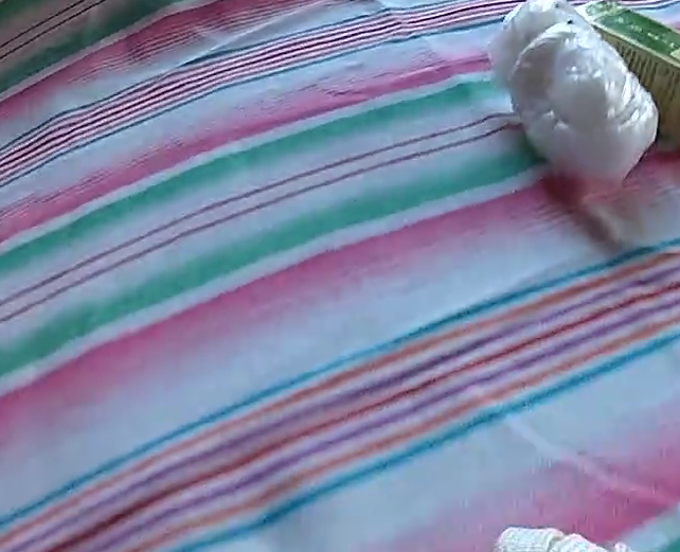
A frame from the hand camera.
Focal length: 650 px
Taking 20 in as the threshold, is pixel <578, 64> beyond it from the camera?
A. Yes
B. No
B
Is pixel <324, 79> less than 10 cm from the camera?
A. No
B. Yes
A
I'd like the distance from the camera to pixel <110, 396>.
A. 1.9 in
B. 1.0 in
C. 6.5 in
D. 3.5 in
C
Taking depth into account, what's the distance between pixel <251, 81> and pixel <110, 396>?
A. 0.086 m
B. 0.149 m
B
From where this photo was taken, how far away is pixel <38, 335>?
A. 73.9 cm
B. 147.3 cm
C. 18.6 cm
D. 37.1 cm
C
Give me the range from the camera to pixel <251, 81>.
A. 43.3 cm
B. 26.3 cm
B
